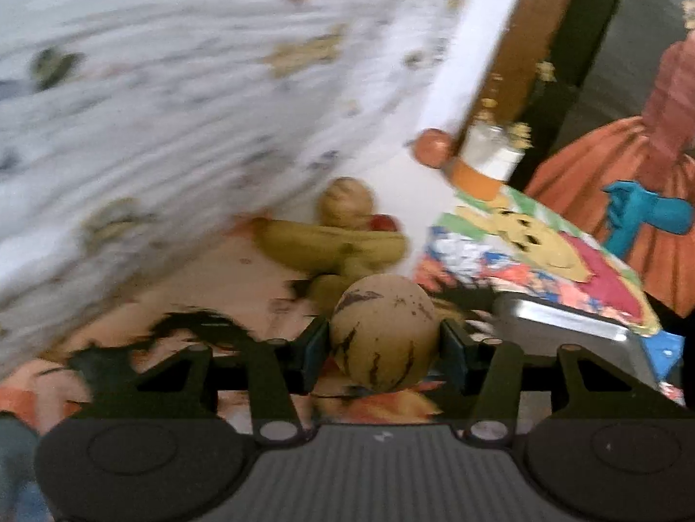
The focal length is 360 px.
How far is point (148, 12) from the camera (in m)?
0.09
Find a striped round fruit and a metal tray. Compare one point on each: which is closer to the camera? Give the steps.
Striped round fruit: at (384, 324), depth ≈ 13.3 cm
Metal tray: at (540, 326), depth ≈ 31.8 cm
Compare the depths: 13.3 < 31.8
Closer: striped round fruit
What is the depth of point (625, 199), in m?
0.68
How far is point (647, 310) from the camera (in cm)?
43.6
